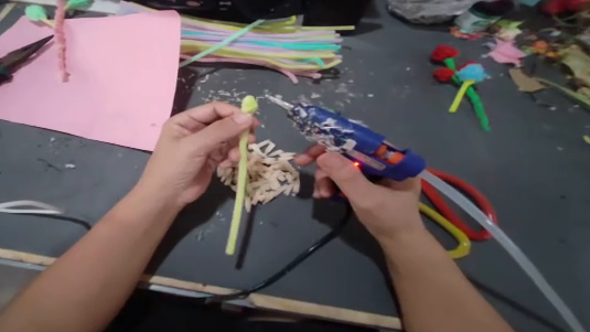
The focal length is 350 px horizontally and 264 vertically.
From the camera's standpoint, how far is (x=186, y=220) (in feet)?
1.170

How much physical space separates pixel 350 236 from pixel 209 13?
0.430m

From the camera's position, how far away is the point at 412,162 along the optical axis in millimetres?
262

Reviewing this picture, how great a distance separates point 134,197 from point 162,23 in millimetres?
262

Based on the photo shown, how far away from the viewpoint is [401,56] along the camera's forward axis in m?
0.516

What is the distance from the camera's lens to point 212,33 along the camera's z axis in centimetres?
41.0

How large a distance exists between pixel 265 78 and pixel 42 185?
1.025ft

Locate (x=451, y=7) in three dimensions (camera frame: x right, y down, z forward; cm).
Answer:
(22.2, -30.2, 51.1)

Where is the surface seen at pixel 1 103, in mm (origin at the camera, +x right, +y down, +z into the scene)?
(-353, -94, 349)

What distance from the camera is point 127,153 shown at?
37.0 cm

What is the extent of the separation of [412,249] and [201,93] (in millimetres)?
300

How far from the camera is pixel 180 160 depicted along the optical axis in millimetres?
262

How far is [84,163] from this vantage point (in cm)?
35.3

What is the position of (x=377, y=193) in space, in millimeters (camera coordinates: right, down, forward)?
(56, 24, 282)

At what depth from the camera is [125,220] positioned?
274mm

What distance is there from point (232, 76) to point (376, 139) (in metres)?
0.256

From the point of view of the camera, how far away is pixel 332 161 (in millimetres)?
268

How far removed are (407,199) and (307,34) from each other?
11.91 inches
